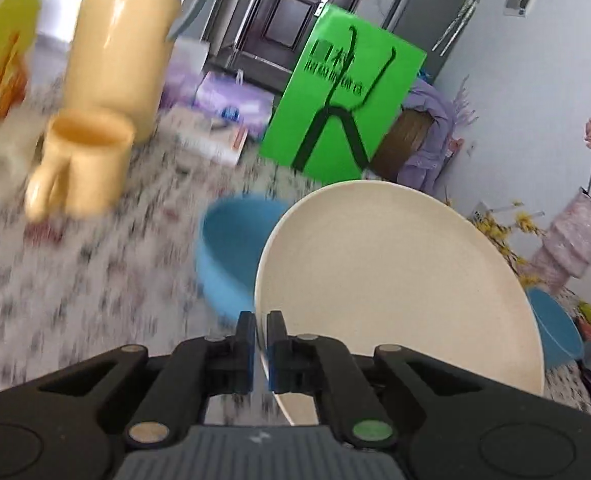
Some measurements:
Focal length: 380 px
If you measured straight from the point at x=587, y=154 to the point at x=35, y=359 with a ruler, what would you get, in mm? About 1533 mm.
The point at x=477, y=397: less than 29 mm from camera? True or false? False.
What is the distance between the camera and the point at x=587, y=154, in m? About 1.043 m.
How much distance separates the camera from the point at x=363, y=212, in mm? About 233 mm.
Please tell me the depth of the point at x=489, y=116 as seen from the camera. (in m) About 1.838 m.
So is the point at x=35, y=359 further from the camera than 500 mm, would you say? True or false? False.
